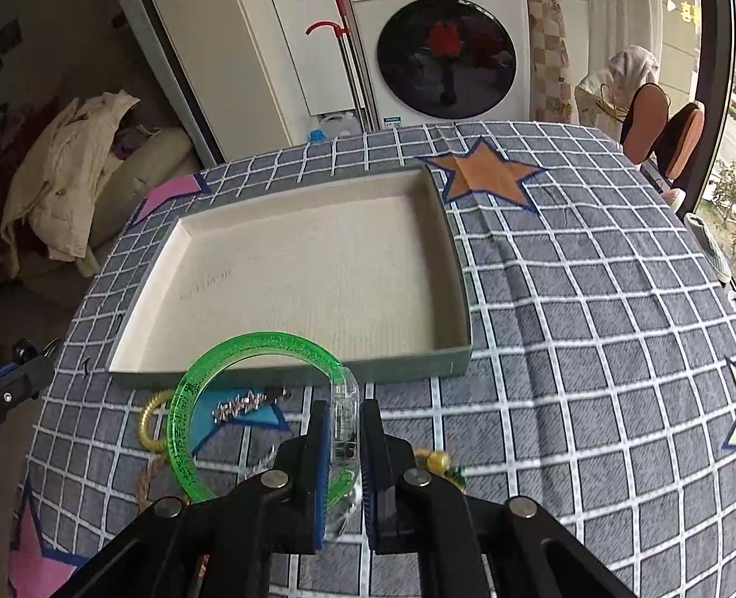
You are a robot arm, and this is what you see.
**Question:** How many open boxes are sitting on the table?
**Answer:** There is one open box on the table.

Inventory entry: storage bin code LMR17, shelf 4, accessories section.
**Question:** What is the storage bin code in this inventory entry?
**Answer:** The storage bin code is LMR17.

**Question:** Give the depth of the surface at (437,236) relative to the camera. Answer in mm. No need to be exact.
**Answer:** roughly 290 mm

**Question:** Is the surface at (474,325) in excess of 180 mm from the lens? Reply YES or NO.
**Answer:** YES

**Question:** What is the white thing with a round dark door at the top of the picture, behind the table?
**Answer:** A front-loading washing machine

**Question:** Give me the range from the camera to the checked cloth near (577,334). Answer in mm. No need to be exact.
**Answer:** roughly 220 mm

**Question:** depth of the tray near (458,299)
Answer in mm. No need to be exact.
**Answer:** roughly 232 mm

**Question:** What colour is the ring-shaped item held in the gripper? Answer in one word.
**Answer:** Green

